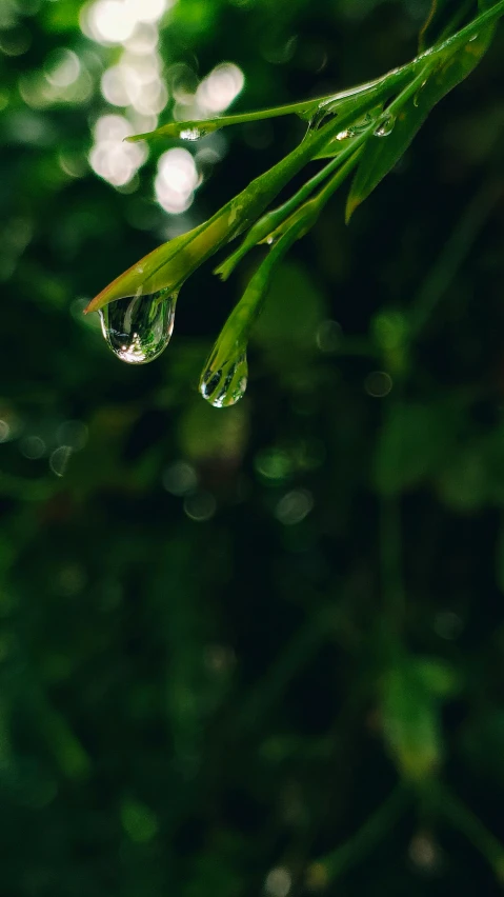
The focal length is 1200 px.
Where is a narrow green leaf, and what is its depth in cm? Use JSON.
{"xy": [414, 118], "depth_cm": 6.9}
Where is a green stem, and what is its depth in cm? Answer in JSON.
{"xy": [256, 115], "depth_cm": 6.8}
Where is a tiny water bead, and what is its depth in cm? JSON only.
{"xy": [139, 325], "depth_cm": 7.7}
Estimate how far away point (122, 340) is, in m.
0.079
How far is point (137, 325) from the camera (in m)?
0.077
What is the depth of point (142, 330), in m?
0.077
